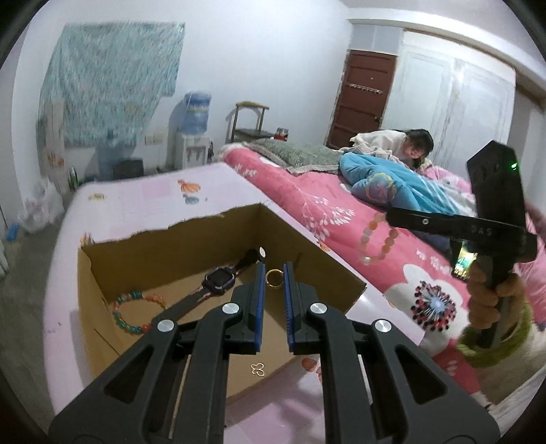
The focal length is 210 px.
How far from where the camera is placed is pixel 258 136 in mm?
1950

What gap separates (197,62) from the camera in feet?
4.783

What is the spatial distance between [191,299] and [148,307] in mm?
72

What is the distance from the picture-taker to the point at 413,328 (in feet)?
0.911

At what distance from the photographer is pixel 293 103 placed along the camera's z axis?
2378mm

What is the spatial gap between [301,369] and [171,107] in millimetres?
2062

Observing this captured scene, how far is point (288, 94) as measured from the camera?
2.256 m

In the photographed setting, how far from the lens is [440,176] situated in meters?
1.153

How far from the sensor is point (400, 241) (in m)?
0.506

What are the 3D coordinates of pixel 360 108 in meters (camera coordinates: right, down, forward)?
(1.233, -1.551, 2.523)

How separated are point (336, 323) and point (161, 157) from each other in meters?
2.140

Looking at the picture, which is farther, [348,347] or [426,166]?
[426,166]

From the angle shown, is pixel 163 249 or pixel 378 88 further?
pixel 378 88

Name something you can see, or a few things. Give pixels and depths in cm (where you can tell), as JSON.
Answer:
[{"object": "open cardboard box", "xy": [102, 294], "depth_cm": 21.4}, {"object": "water dispenser", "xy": [194, 136]}, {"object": "person", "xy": [391, 143], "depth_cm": 120.0}, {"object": "black smartwatch", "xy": [217, 281], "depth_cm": 31.3}, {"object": "colourful bead bracelet", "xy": [135, 315]}, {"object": "small gold ring", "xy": [273, 278]}]

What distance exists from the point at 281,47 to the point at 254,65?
17.61 inches

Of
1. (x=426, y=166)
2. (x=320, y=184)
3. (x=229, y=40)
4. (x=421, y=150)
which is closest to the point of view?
(x=320, y=184)

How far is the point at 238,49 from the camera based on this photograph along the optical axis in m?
1.592

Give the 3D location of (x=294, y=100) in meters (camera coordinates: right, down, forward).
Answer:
(0.255, -1.480, 2.357)
